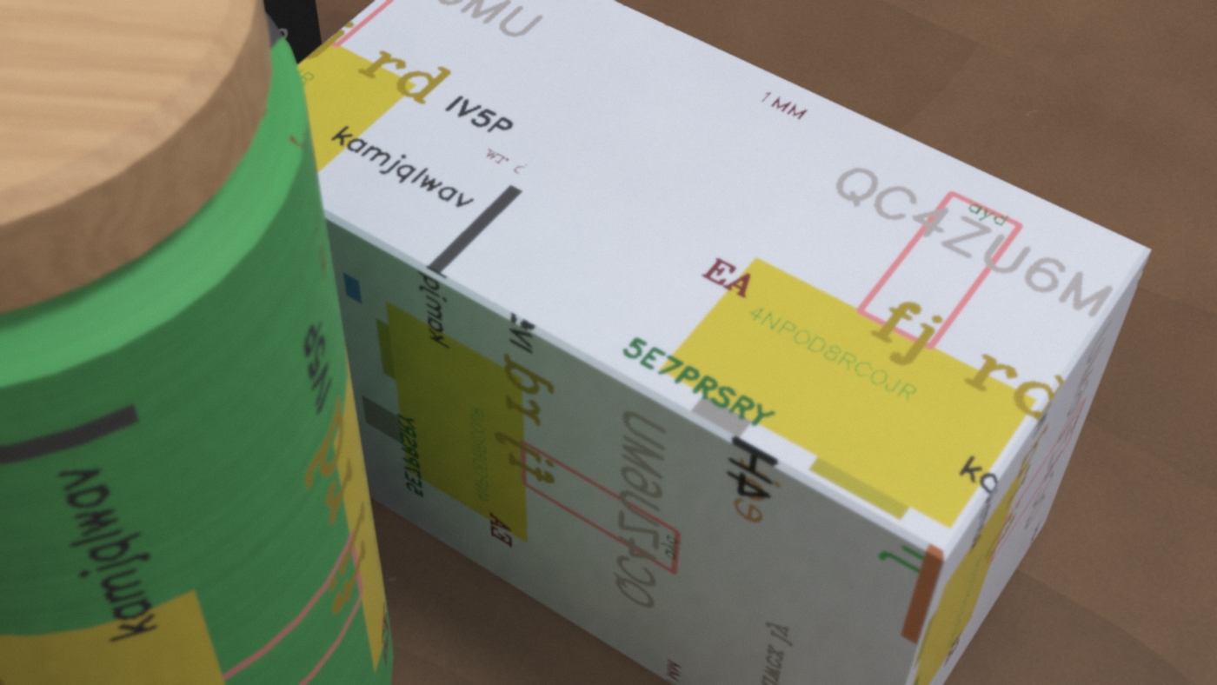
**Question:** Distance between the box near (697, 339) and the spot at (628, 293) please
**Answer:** about 12 mm

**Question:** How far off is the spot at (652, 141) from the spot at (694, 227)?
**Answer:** about 18 mm

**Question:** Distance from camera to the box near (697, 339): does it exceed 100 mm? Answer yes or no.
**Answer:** yes

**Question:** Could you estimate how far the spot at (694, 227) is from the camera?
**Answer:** about 249 mm

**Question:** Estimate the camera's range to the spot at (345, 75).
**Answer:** about 268 mm

